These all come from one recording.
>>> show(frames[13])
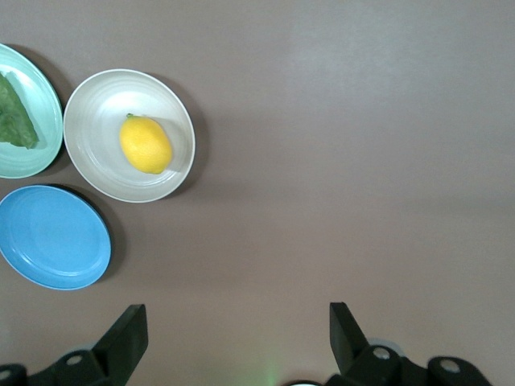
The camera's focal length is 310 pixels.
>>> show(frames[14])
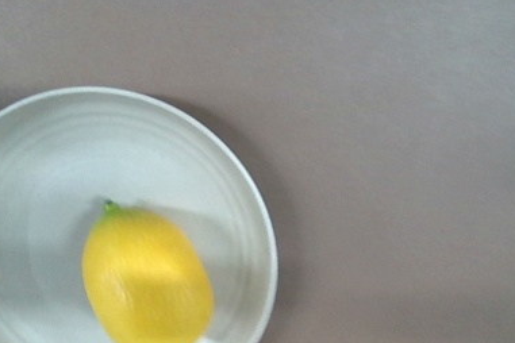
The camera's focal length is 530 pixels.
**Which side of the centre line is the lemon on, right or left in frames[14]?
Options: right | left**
left

